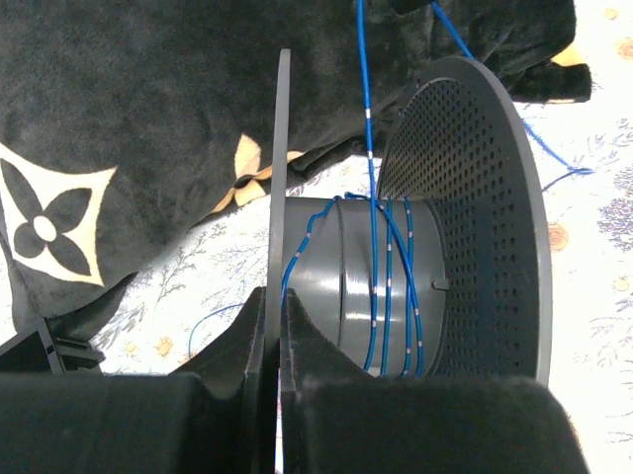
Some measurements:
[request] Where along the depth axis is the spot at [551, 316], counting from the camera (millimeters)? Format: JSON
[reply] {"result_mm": 104}
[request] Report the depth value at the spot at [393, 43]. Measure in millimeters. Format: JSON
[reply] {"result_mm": 386}
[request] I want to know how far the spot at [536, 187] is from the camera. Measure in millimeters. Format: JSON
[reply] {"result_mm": 111}
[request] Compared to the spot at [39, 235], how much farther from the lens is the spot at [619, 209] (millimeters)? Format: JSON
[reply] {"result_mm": 69}
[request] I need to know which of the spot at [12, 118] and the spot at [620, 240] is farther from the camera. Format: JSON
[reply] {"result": "spot at [620, 240]"}
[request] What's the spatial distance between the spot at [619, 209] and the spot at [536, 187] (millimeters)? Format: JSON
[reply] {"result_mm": 384}
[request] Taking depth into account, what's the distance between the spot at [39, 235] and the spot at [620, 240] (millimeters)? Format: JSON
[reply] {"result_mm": 522}
